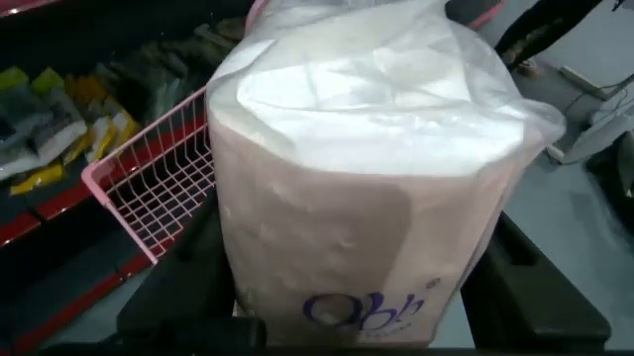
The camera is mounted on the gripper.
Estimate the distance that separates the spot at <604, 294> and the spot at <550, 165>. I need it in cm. About 55 cm apart.
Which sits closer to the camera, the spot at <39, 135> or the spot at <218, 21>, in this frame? Closer: the spot at <39, 135>
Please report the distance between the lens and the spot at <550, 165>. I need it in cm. I'd say 148 cm.
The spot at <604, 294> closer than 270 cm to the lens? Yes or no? yes
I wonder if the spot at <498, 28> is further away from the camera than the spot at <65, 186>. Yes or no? yes
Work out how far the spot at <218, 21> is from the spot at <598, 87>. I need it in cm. Around 202 cm, point to point.
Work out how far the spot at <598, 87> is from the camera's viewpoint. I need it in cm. 179 cm.
